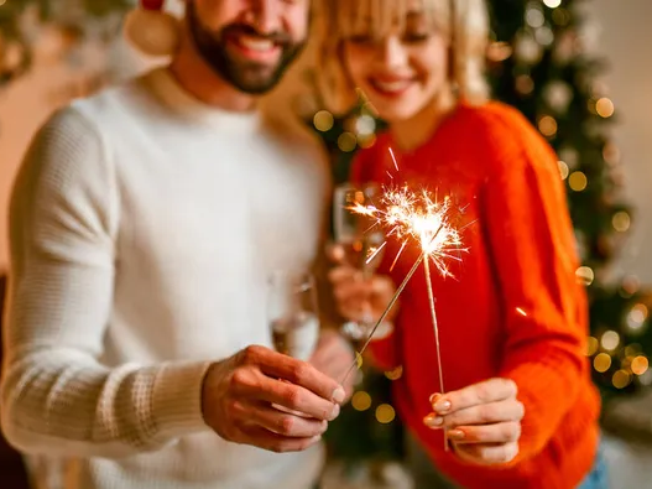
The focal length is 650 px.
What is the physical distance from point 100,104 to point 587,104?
117cm

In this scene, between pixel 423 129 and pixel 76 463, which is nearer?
pixel 423 129

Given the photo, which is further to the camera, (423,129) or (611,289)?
(611,289)

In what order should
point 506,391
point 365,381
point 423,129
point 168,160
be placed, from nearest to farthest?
1. point 506,391
2. point 423,129
3. point 168,160
4. point 365,381

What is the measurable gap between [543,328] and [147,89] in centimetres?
53

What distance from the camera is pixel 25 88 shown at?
1627 millimetres

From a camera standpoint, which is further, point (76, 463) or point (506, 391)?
point (76, 463)

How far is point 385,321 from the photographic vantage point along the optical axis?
556 millimetres

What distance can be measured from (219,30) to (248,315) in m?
0.30

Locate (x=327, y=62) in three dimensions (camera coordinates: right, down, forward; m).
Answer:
(0.00, -0.20, 0.70)

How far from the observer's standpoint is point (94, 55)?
168 cm

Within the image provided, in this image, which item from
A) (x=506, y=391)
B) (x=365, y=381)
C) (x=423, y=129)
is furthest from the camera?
(x=365, y=381)

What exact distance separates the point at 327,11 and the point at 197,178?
0.23 m

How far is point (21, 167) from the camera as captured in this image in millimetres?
688

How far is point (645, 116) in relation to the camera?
1.17m

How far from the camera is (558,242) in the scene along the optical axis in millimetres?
518

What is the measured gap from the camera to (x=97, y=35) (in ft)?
5.37

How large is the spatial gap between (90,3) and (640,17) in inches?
40.4

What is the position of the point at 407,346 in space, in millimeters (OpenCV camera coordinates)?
(69, 86, 547)

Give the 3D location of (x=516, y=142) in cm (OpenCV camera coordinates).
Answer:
(16, -9, 54)

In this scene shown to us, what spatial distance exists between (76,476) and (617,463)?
61cm

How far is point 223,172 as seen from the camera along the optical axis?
0.73 metres

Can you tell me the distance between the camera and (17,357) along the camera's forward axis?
63cm
